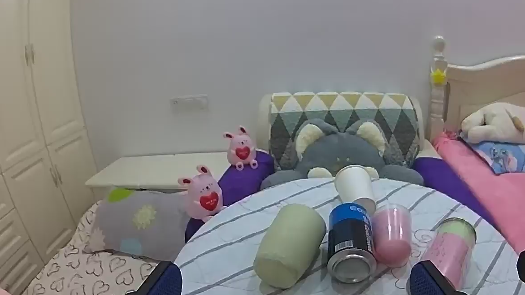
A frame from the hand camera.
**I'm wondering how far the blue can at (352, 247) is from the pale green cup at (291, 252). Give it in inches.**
about 2.9 in

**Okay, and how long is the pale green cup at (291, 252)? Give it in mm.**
about 119 mm

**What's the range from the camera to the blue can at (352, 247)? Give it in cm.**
about 32.3 cm

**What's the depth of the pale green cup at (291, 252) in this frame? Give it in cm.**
about 33.0 cm

